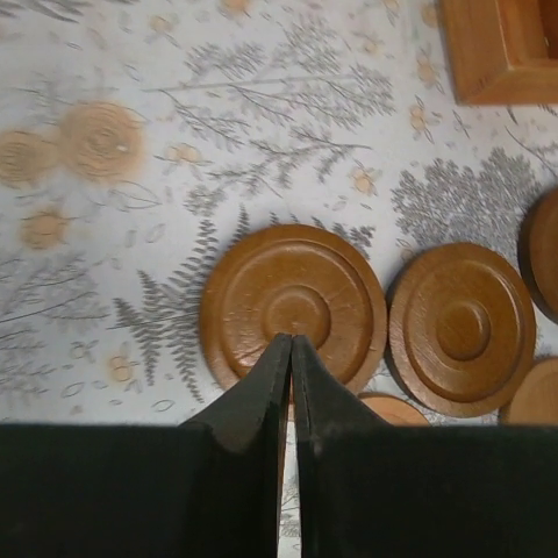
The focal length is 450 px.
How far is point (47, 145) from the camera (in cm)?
23.2
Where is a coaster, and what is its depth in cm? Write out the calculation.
Location: (295, 279)
Edge pixels: (201, 304), (386, 310)
Span in the image = √((386 - 201)² + (310 - 304)²) = 185 px
Real span ≈ 10.6 cm
Depth = focal length · real span / span in the image = 450 · 10.6 / 185 = 25.8 cm
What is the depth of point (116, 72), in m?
0.245
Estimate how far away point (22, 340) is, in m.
0.221
